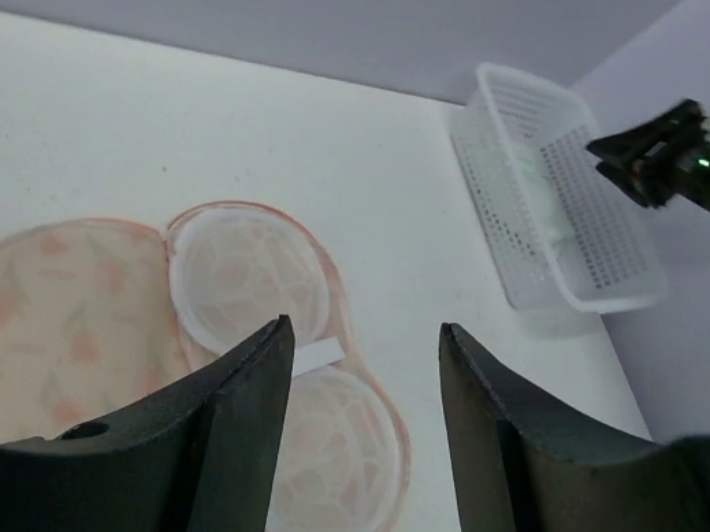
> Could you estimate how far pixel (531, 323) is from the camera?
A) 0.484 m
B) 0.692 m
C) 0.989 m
B
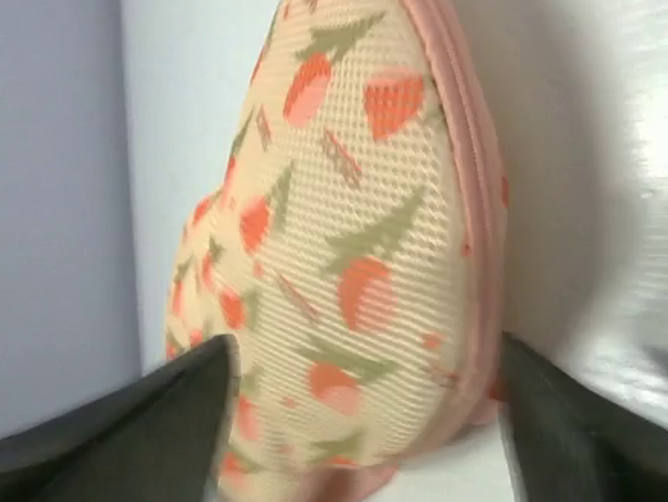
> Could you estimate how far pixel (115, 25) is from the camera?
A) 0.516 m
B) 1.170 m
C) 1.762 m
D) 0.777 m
D
